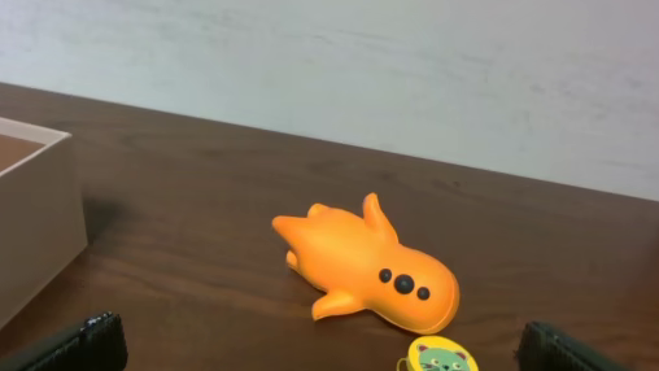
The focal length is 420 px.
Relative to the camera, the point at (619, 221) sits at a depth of 566 mm.
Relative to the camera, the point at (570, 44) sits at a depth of 554 mm.
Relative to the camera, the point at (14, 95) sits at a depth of 572 mm.
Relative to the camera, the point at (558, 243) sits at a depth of 489 mm.
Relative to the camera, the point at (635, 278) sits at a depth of 453 mm.
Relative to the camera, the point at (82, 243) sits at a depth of 336 mm.
